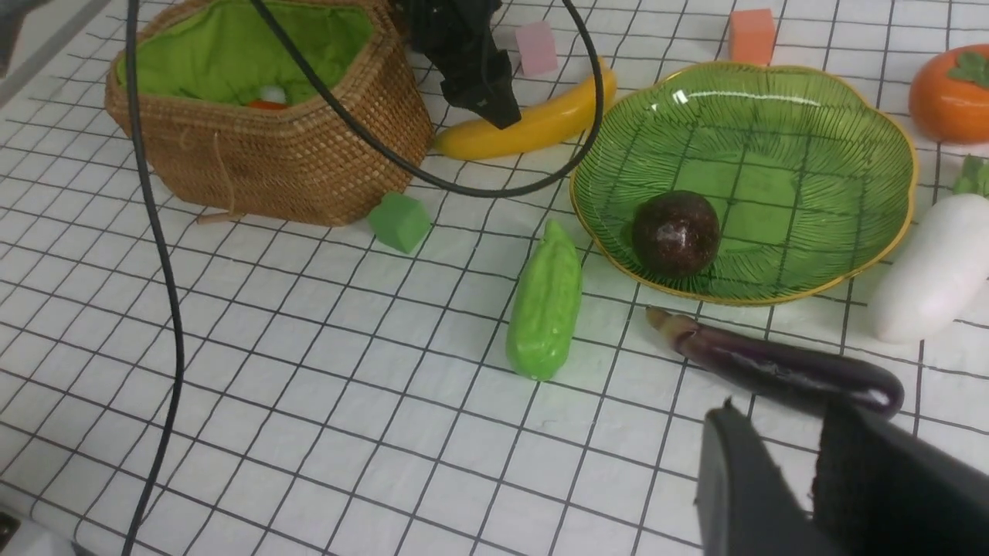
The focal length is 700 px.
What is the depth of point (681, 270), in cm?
49.8
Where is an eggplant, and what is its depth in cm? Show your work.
Position in the image: (801, 377)
Endpoints: (764, 395), (778, 343)
Size in pixels = √((778 − 764)² + (395 − 343)²) = 54 px
Actual size ≈ 3.5 cm
Distance = focal length × actual size ÷ size in pixels = 700 × 3.5 ÷ 54 = 45.4 cm
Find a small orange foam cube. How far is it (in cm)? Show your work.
Position in the image: (743, 43)
Endpoints: (729, 37), (774, 37)
Size in pixels = 774 − 729 = 45 px
Actual size ≈ 3.9 cm
Distance = focal length × actual size ÷ size in pixels = 700 × 3.9 ÷ 45 = 60.7 cm
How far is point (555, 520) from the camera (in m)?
0.447
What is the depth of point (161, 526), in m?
0.502
